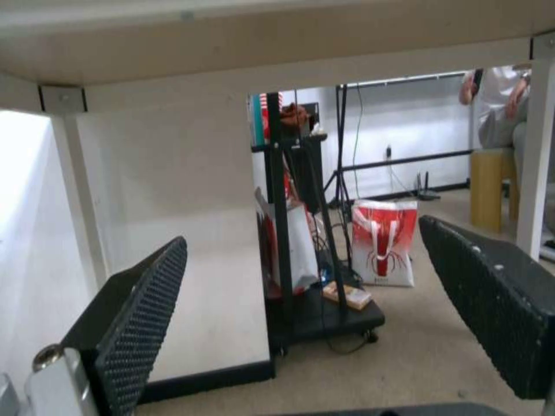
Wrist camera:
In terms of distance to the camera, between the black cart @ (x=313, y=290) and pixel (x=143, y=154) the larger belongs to the black cart @ (x=313, y=290).
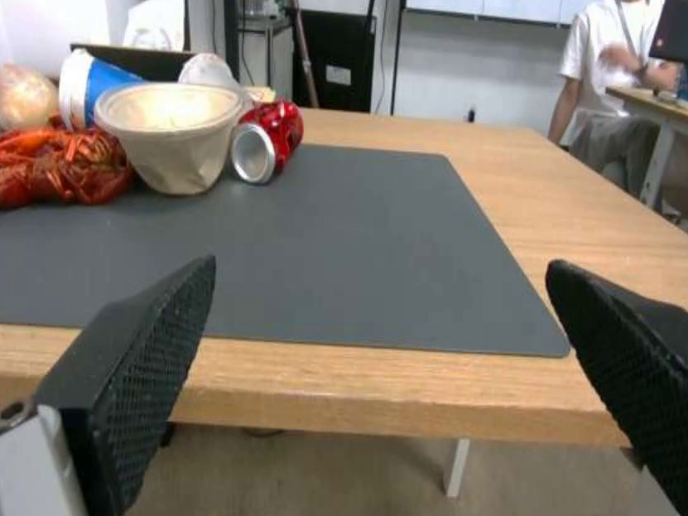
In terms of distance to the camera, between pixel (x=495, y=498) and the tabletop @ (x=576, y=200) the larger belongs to pixel (x=495, y=498).
